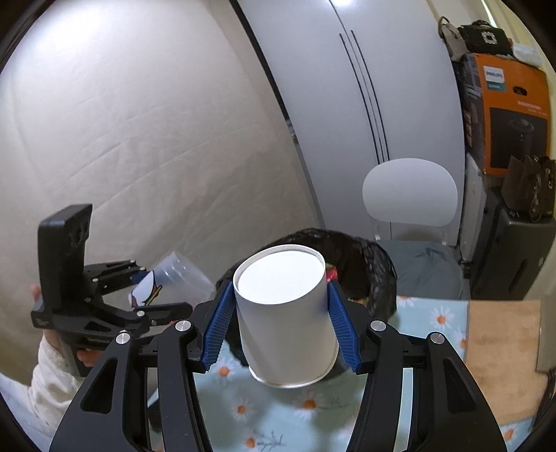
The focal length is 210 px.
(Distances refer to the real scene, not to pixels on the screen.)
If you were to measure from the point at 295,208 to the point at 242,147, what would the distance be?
0.36m

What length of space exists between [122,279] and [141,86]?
21.31 inches

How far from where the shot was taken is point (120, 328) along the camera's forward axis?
121 mm

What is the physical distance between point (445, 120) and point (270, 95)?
93.5 cm

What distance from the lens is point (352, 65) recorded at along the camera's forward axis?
2.569ft

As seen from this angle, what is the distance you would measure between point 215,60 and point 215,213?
58.7 cm

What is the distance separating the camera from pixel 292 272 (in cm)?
11.1

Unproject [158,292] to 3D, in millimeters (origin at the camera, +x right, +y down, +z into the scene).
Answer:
(-106, 55, 165)

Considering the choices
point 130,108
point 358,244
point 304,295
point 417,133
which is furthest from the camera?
point 417,133

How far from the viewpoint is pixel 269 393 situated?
31.7 cm

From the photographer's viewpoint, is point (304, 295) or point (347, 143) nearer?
point (304, 295)

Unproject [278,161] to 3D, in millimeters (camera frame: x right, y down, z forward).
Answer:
(4, -279, 820)

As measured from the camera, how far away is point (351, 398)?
0.851ft

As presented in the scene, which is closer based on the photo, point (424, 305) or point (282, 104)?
point (424, 305)

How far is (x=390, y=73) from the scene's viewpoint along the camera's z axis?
716 mm

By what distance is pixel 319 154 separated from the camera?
4.031ft

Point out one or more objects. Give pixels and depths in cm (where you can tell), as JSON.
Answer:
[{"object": "white chair", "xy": [410, 198], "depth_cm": 72.0}, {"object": "wooden board", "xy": [503, 347]}, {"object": "white paper cup", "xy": [285, 313], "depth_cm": 9.6}, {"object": "black trash bag", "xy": [375, 271], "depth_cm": 23.3}, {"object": "orange box", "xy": [511, 115]}]

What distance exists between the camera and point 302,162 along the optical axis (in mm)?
1332
